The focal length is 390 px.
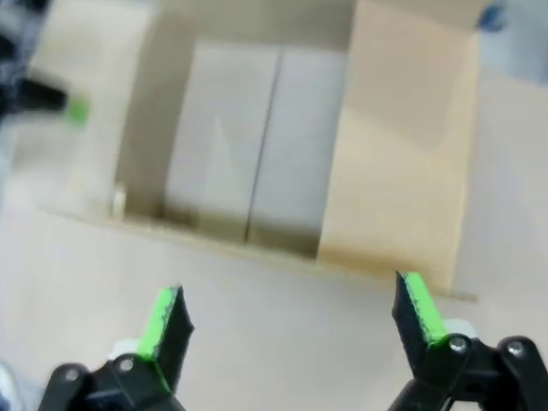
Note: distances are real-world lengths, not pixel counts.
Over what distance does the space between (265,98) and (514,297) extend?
393 millimetres

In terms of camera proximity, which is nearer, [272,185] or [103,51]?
[103,51]

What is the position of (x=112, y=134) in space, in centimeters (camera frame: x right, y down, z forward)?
(-17.7, -7.7, 39.4)

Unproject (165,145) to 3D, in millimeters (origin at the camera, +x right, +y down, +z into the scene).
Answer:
(-141, -78, 486)

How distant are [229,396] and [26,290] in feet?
1.347

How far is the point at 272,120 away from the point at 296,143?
0.042 m

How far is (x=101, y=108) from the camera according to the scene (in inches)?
15.27

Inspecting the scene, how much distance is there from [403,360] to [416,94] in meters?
0.301

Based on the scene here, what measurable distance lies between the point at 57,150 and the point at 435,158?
1.283 feet

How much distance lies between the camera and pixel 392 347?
424 millimetres

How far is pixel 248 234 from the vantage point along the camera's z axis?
1.542 feet

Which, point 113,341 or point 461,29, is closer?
point 461,29

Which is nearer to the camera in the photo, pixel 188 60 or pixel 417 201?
pixel 417 201

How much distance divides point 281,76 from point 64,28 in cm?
27.4

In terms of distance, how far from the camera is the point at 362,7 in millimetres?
336

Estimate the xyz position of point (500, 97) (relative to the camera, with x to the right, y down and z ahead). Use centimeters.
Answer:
(27.6, -13.1, 40.4)

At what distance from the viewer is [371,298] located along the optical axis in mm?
434

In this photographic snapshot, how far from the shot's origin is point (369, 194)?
1.108 feet

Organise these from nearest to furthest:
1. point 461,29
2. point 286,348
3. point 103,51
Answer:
point 461,29 → point 103,51 → point 286,348

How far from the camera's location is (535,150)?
0.389 m

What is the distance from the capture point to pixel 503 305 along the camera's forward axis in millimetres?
391

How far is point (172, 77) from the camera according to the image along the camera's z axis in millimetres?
470

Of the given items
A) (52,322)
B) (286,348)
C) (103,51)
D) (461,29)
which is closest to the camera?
(461,29)
